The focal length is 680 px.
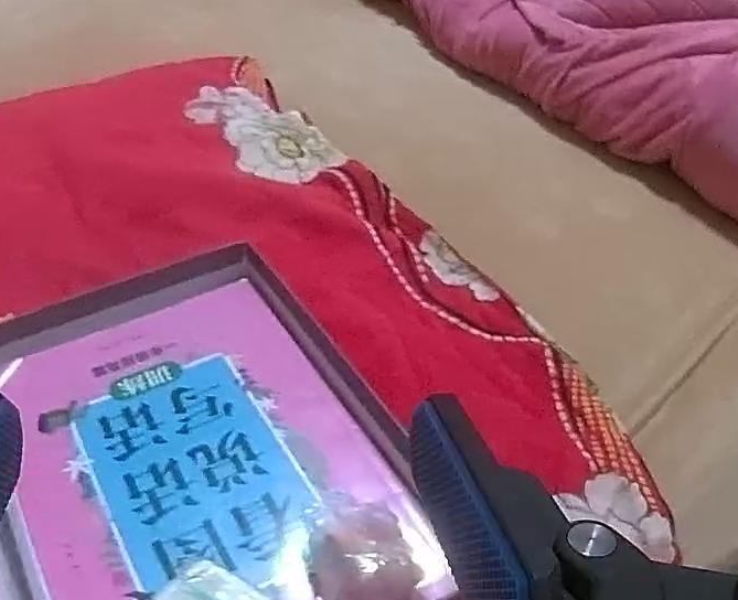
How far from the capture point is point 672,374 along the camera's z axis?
46.8 cm

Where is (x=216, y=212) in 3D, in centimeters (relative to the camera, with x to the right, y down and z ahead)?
(-12.8, -7.4, 56.2)

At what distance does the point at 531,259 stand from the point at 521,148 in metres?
0.176

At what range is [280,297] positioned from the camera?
487mm

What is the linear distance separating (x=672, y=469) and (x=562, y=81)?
422mm

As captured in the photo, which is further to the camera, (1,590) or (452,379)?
(452,379)

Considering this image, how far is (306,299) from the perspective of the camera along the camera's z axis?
1.638 feet

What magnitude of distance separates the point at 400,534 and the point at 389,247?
25.2 cm

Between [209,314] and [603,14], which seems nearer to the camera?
[209,314]

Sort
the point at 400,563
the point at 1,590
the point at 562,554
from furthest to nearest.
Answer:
the point at 400,563 → the point at 1,590 → the point at 562,554

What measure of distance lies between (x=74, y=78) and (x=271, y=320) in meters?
0.495

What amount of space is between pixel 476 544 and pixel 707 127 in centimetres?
58.9

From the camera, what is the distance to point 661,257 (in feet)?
1.844

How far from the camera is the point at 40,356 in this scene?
0.442 m

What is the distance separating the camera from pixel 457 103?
0.744 meters

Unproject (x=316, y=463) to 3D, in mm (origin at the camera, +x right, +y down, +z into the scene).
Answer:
(-30, 100, 407)

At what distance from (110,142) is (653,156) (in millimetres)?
543

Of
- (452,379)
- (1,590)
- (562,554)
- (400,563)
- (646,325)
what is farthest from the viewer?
(646,325)

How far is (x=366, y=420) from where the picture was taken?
0.423 m

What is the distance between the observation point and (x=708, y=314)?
1.682 feet

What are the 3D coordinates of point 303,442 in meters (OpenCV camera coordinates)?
(-0.038, 0.089, 0.417)

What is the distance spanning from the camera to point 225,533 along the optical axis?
368mm
